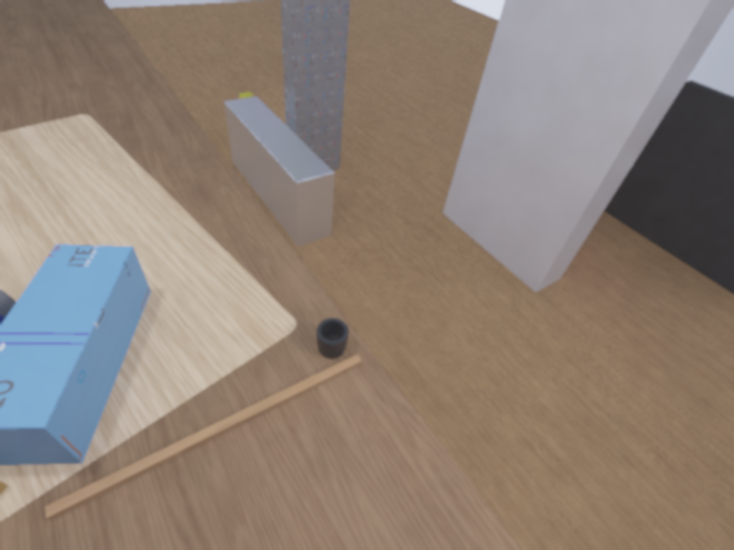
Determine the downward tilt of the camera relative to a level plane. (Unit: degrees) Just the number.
46
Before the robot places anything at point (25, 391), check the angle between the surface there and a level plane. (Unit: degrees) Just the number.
0
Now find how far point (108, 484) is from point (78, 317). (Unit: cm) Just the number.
13.2
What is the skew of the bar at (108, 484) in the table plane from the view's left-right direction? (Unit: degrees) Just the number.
33
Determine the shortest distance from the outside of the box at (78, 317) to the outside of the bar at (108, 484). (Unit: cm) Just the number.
2.2
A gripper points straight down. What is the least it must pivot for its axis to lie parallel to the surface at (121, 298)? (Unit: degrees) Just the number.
0
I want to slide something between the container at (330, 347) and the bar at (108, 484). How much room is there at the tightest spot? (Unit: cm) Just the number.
0.8
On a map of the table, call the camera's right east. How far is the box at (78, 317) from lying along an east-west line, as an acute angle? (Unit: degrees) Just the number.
87
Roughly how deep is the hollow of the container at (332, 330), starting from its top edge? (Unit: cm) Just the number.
2.1
